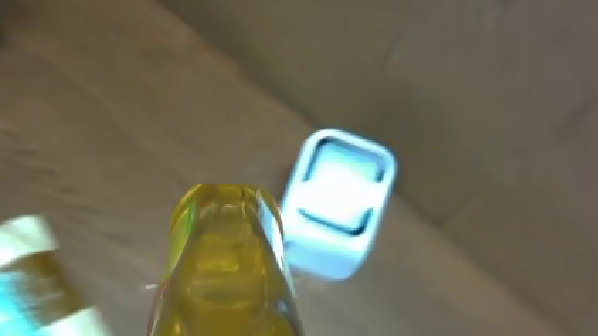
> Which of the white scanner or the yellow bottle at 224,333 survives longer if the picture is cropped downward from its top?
the yellow bottle
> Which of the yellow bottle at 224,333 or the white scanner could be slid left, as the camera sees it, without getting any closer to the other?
the yellow bottle
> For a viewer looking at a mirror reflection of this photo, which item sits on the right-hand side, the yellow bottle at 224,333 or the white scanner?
the yellow bottle
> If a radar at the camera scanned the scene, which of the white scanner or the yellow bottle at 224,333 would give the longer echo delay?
the white scanner
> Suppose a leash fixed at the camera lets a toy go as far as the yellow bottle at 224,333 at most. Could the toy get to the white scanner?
no
